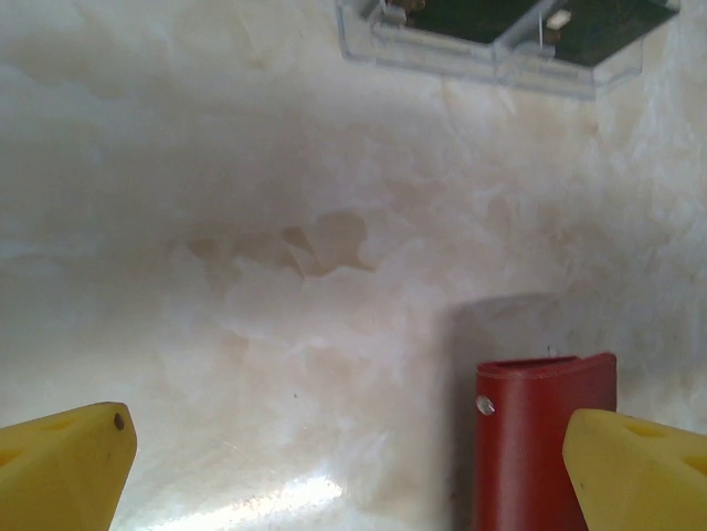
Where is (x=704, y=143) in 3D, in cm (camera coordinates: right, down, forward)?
(31.4, -11.0, 37.7)

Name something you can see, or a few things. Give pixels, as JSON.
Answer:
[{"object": "clear tray", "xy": [464, 68]}]

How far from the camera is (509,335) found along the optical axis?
0.780 feet

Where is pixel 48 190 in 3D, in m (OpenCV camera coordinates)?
(-0.093, -0.024, 0.135)

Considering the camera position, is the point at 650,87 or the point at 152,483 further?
the point at 650,87

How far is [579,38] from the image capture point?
0.807ft

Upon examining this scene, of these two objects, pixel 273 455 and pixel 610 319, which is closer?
pixel 273 455

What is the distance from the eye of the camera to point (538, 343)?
0.25 metres

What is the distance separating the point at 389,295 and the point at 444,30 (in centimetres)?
13.5

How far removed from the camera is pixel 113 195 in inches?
5.66

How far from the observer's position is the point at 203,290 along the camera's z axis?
15.7 cm

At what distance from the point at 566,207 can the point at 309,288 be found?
0.18 meters

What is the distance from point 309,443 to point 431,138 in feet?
0.50

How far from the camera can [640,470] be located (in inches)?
2.83

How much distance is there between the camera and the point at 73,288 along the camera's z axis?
0.14m

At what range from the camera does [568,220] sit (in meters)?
0.27

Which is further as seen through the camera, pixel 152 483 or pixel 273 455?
pixel 273 455
